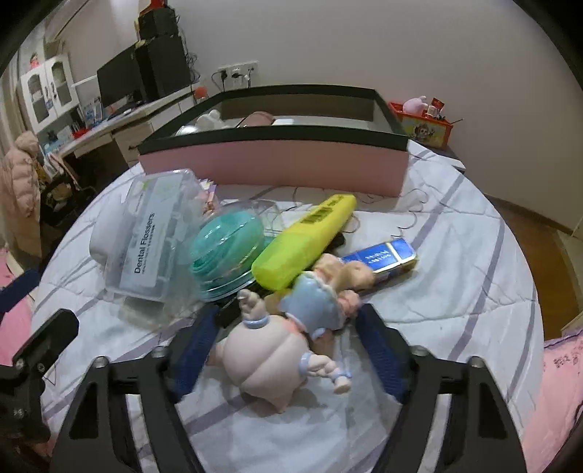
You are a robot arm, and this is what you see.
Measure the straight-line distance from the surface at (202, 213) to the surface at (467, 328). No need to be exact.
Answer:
18 cm
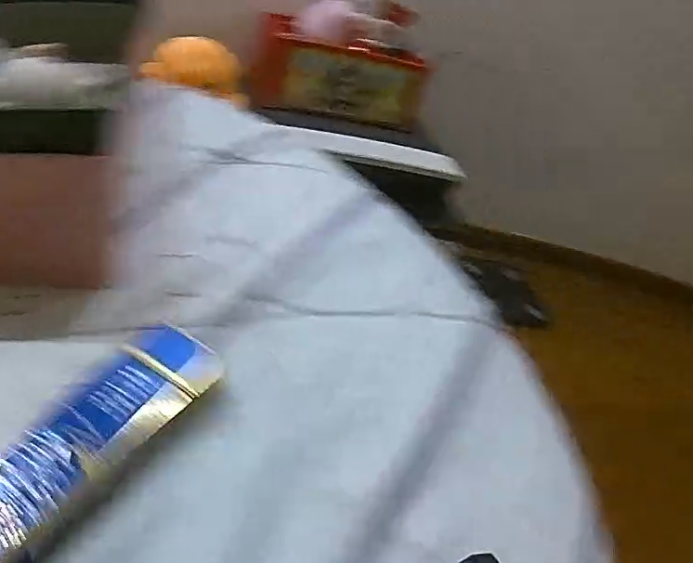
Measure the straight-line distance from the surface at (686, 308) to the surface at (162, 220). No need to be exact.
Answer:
242 cm
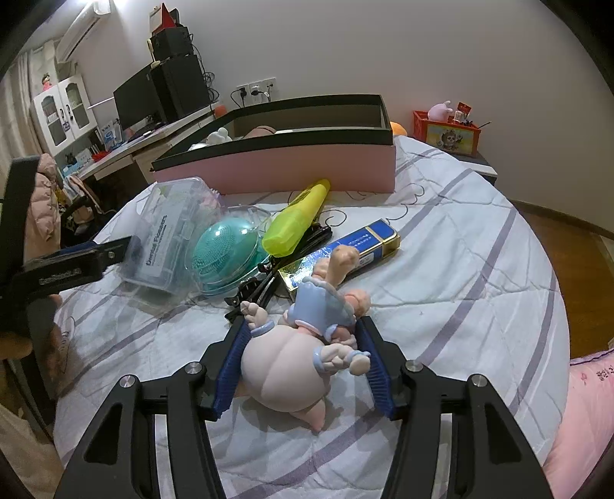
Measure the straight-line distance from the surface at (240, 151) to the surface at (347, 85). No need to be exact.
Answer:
115 cm
